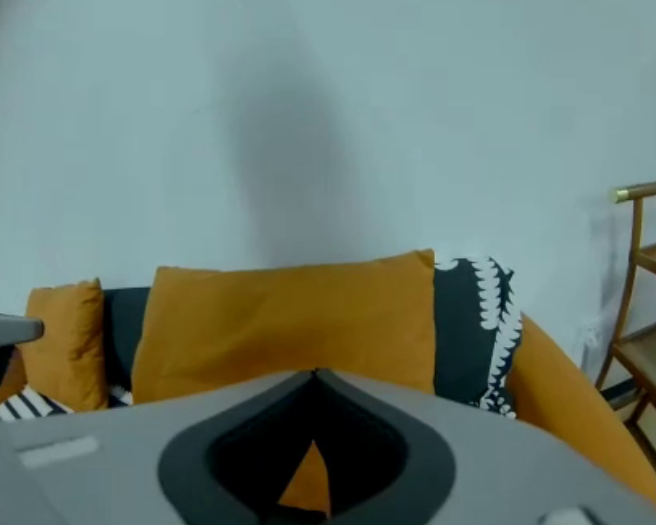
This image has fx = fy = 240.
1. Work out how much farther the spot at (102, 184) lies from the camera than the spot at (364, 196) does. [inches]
2.7
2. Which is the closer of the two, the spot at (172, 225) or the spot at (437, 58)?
spot at (437, 58)
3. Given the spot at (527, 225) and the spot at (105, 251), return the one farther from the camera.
spot at (105, 251)
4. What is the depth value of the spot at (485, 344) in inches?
15.0
